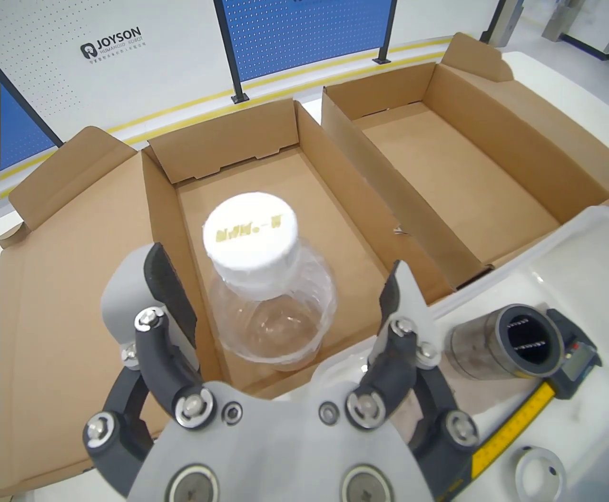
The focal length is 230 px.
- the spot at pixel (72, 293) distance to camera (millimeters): 223
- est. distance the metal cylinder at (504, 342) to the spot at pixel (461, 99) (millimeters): 380
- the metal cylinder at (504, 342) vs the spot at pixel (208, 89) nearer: metal cylinder at (504, 342)
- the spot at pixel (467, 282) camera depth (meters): 0.21
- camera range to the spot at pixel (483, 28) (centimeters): 245
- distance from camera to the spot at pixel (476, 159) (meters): 0.33
